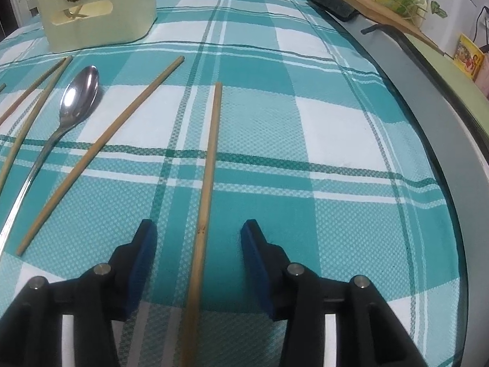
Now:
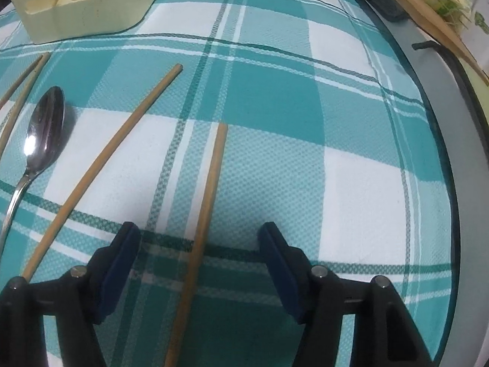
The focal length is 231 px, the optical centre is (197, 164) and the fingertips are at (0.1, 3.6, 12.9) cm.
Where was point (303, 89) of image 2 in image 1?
[275, 68]
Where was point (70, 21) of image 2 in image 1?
[89, 33]
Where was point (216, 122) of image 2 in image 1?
[213, 85]
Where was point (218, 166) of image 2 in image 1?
[219, 107]
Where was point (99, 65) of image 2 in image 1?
[119, 61]
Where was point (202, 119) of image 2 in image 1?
[203, 84]
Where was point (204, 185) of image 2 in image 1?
[210, 118]
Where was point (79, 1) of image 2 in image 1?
[99, 15]
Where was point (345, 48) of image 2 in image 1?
[307, 43]
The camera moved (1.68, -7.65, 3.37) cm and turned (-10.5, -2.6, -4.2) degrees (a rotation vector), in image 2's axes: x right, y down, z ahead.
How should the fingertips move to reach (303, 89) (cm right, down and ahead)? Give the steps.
In image 1: (275, 68)
Lens distortion: too large to triangulate
Estimated depth ≈ 16.1 cm
Right of the camera ≈ 8.3 cm
Down from the camera ≈ -5.8 cm
Offset = (right, down, depth) − fingertips = (8.3, -5.8, 16.1) − (0.1, 3.6, 12.9) = (8.2, -9.4, 3.2) cm
Between the fingers? no
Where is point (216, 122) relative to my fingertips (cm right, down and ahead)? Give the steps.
In image 1: (213, 85)
Lens distortion: small
With the camera's turn undone = (213, 85) rotated by (10.5, 2.6, 4.2) degrees = (233, 35)
Disparity in y = 35 − 122 = -87 px
Pixels from centre = 35 − 164 = -129 px
Depth = (focal length × move down − pixels from centre × move ahead) ÷ disparity = (231 × (-7.65) − (-129) × 3.37) ÷ (-87) = (-1767.15 − (-434.73)) ÷ (-87) = -1332.42 ÷ (-87) = 15.3 cm
Right of the camera = (x − centre x) × depth ÷ focal length = (216 − 197) × 15.3 ÷ 231 = 1.3 cm
Down from the camera = (y − centre y) × depth ÷ focal length = (122 − 164) × 15.3 ÷ 231 = -2.8 cm
Offset = (right, down, depth) − fingertips = (1.3, -2.8, 15.3) − (0.1, 3.6, 12.9) = (1.2, -6.4, 2.4) cm
Between the fingers? no
